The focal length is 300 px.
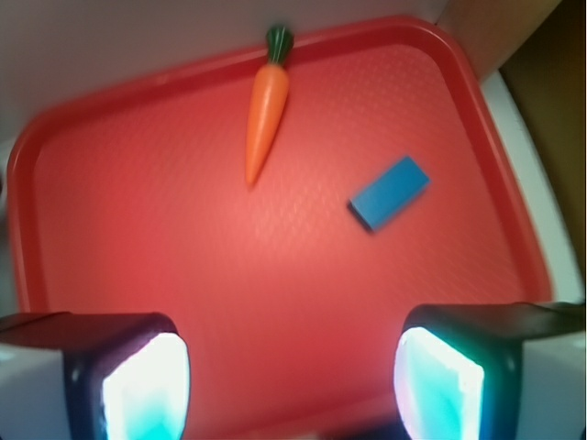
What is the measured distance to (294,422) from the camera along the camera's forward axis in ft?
0.75

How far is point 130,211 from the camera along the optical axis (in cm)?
26.3

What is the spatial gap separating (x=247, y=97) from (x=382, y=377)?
26.5 cm

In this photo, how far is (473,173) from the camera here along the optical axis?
258 mm

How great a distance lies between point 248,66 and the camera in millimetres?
272

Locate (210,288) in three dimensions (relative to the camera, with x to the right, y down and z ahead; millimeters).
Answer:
(-57, 53, 252)

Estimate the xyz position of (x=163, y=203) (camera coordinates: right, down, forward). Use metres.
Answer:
(-0.101, -0.019, 0.263)

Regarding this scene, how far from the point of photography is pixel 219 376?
241 mm

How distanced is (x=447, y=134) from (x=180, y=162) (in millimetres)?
240

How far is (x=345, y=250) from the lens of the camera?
252 millimetres

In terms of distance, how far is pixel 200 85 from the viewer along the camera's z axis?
0.28m

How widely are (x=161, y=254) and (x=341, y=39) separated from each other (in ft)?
0.82

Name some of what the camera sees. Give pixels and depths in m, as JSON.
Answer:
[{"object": "carrot", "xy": [264, 114], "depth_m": 0.255}, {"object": "block", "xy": [389, 192], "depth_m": 0.246}]

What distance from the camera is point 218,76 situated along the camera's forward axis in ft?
0.90

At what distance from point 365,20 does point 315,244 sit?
211mm
